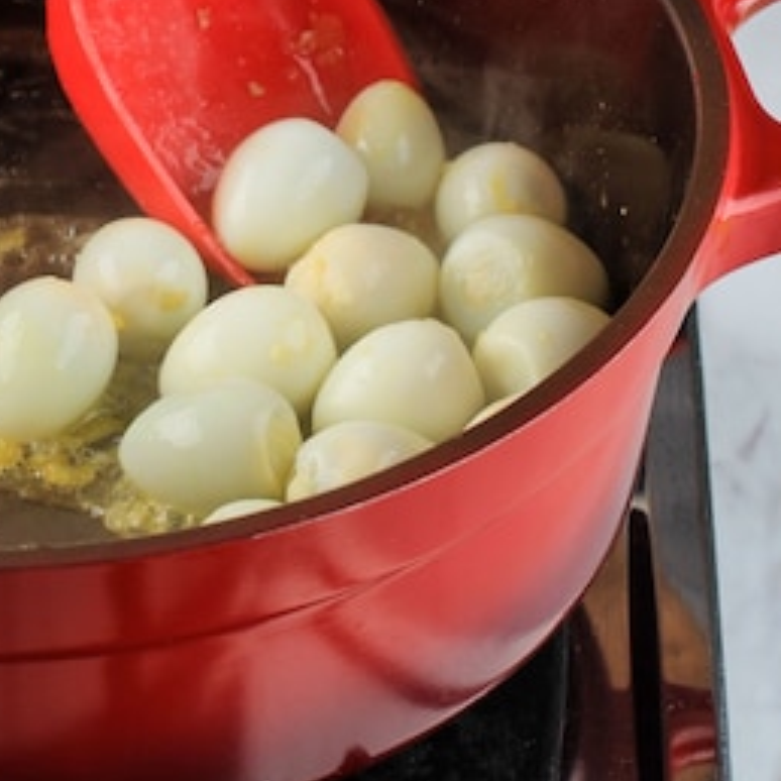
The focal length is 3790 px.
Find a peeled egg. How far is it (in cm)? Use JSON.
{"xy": [213, 446], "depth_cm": 59.3}
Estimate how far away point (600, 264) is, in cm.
65.5
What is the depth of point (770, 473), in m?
0.69
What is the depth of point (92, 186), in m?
0.71
